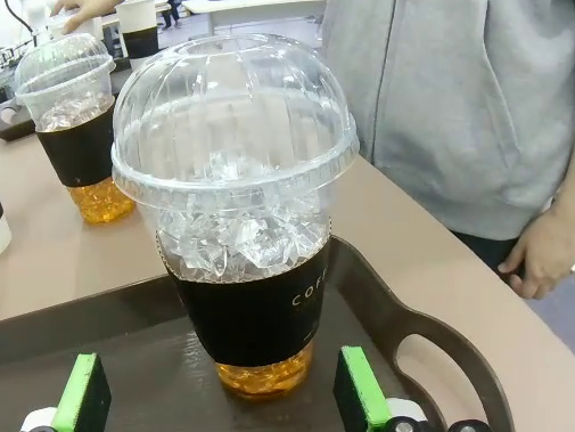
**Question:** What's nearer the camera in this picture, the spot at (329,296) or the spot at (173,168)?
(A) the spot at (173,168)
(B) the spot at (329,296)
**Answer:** (A)

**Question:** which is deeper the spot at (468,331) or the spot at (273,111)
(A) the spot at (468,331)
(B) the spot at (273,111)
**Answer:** (A)

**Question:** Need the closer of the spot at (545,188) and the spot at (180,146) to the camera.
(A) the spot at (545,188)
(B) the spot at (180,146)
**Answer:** (B)

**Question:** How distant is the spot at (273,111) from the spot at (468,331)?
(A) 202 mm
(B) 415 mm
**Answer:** (A)

